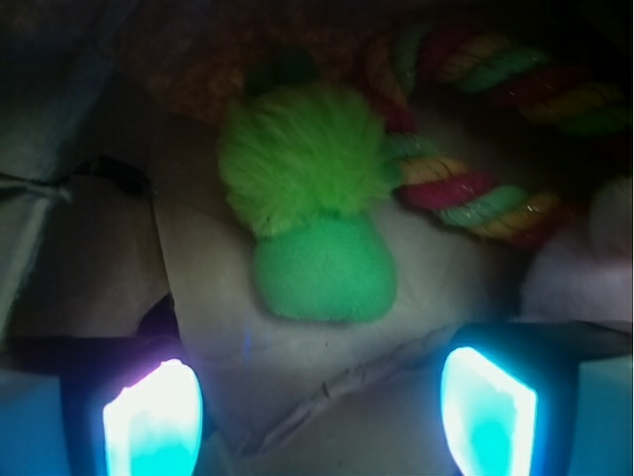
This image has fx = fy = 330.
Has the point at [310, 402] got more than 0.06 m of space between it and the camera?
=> Yes
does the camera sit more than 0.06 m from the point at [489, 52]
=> Yes
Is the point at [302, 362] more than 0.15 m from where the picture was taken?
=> No
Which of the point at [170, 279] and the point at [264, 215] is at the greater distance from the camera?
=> The point at [170, 279]
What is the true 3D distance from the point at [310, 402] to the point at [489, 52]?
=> 0.114 m
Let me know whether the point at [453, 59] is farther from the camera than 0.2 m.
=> No
